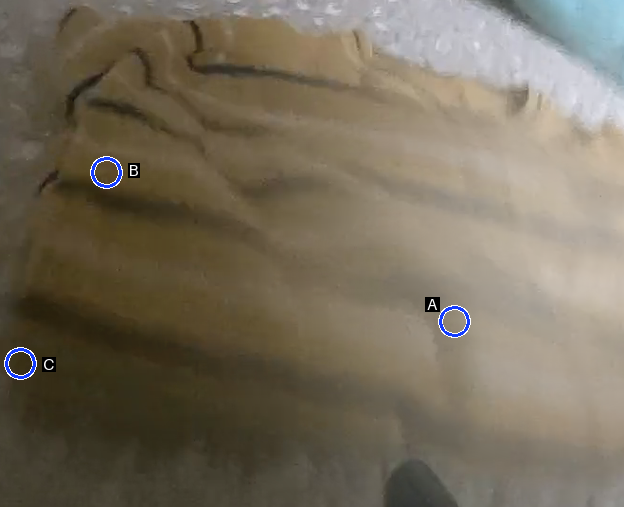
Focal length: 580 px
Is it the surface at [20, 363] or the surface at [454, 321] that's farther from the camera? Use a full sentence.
Seen from the camera, of the surface at [20, 363] and the surface at [454, 321] the further one is the surface at [454, 321].

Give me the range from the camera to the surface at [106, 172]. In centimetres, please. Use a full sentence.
The distance between the lens and the surface at [106, 172] is 17.2 cm.

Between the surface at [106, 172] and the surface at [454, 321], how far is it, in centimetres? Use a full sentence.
The direct distance between the surface at [454, 321] and the surface at [106, 172] works out to 11.6 cm.

